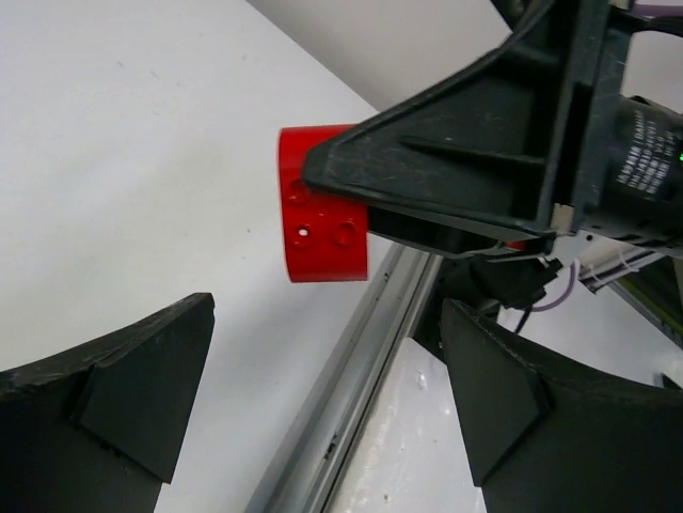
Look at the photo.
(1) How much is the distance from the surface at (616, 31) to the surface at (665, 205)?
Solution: Approximately 0.069 m.
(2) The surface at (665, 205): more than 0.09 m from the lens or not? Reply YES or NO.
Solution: YES.
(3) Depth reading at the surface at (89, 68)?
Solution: Roughly 0.470 m from the viewpoint.
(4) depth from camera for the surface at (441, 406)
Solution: Maybe 0.477 m.
